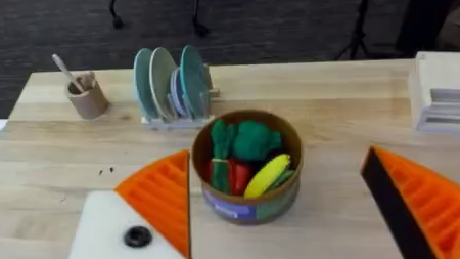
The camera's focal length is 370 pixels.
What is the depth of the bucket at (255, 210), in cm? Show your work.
True size ~ 15.1 cm
Opposite edges: (247, 110), (247, 223)
Size in pixels = 223 - 110 = 113 px
Distance from the camera = focal length * true size / size in pixels = 370 * 15.1 / 113 = 49.4 cm
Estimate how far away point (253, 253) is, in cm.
49.2
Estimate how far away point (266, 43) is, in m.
1.995
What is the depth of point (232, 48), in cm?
202.7
